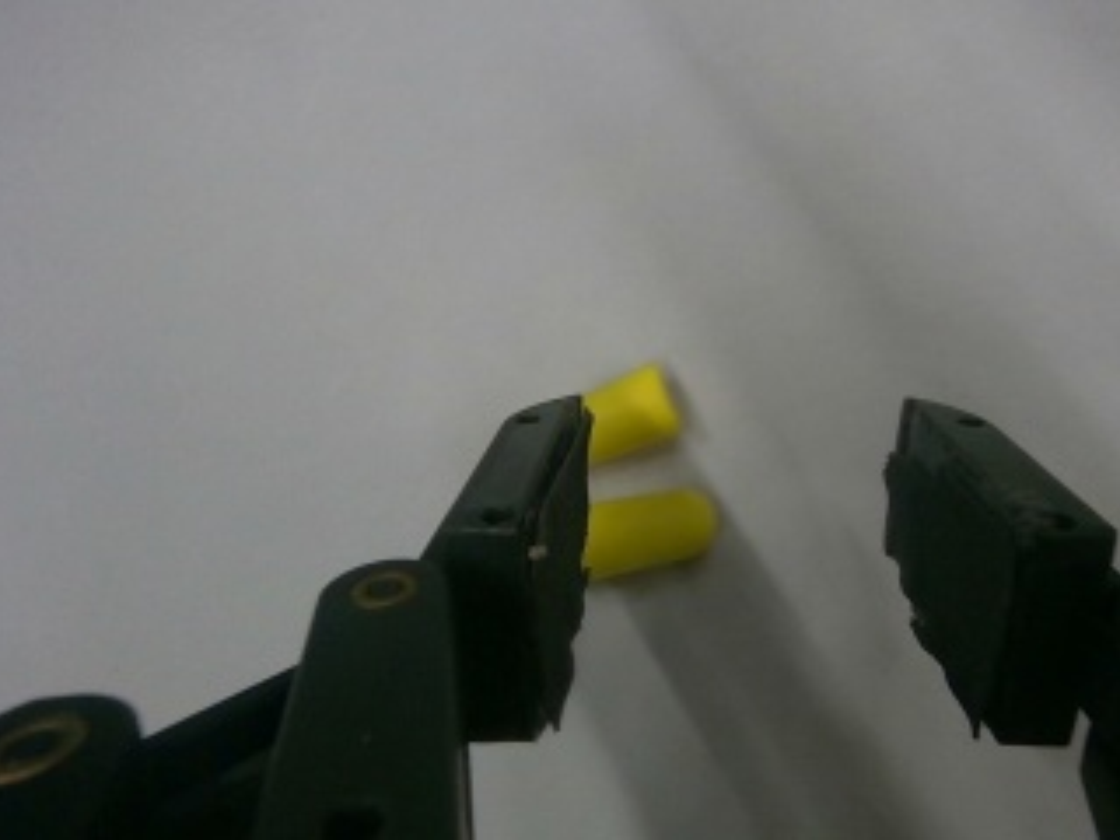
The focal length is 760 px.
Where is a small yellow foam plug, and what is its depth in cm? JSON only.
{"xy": [652, 530], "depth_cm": 11.7}
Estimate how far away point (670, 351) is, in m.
0.134
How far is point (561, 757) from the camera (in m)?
0.118
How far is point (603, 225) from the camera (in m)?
0.142
